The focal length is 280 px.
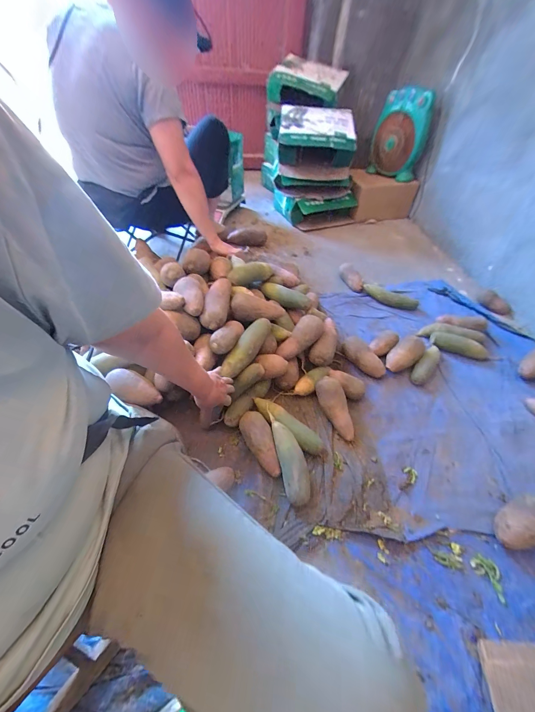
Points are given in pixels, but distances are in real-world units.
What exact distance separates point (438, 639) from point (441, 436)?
40.8cm

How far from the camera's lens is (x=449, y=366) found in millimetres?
870

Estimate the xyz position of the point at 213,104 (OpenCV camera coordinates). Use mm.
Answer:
(-277, -1285, 1416)

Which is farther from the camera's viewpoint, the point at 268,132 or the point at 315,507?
the point at 268,132

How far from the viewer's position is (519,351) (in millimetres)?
890

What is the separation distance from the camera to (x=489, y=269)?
1.053m

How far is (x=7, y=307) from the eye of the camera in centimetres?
14.5

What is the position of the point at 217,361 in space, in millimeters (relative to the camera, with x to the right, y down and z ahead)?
(-125, 13, 696)

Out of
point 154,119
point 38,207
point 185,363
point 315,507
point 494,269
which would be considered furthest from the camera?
point 494,269

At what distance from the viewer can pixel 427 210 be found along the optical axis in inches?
52.52

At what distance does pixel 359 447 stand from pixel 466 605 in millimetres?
333

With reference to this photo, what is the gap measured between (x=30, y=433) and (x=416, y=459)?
772mm

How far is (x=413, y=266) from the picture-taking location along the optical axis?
1.330 m

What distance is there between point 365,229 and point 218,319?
109.5 centimetres

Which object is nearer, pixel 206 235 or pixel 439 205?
pixel 206 235

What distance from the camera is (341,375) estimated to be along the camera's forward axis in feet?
2.623

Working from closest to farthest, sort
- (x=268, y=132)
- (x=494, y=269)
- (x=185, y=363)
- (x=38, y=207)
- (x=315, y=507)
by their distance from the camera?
(x=38, y=207) < (x=185, y=363) < (x=315, y=507) < (x=494, y=269) < (x=268, y=132)

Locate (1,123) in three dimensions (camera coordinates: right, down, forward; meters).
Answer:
(-0.117, -0.102, 0.122)

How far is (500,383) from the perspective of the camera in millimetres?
833

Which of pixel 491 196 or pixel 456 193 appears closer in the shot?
pixel 491 196

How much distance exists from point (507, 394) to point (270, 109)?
146.6 cm

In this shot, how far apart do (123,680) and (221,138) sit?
146.6cm

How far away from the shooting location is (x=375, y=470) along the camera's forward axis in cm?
67.7
